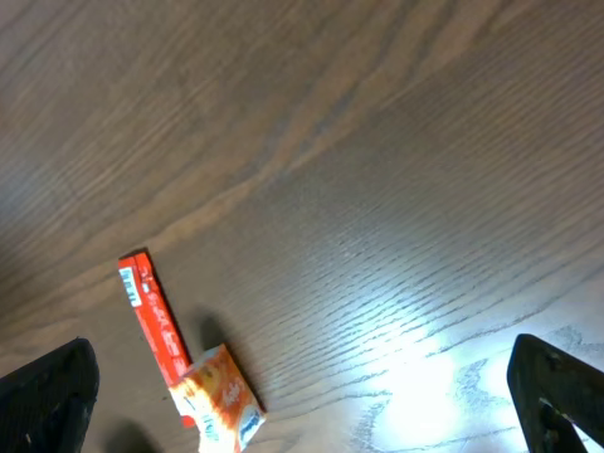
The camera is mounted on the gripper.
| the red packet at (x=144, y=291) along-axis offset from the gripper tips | 8.3in |
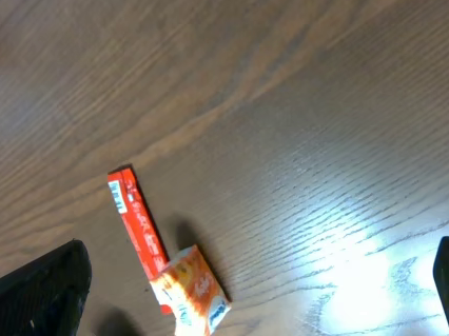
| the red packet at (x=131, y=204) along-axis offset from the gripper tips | 8.3in |
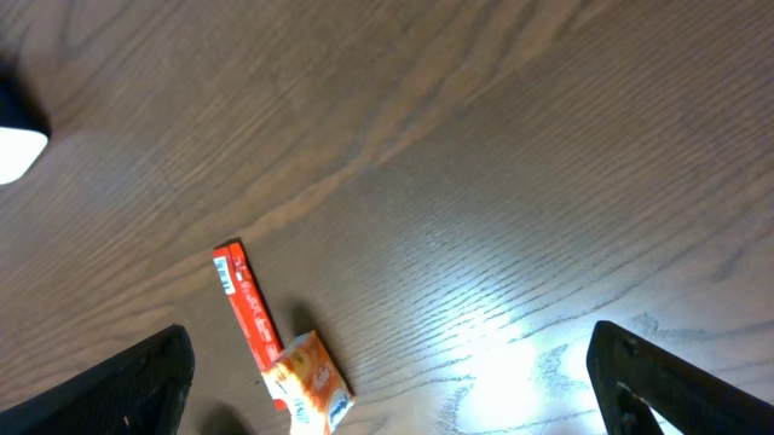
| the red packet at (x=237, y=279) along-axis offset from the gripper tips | 8.3in |
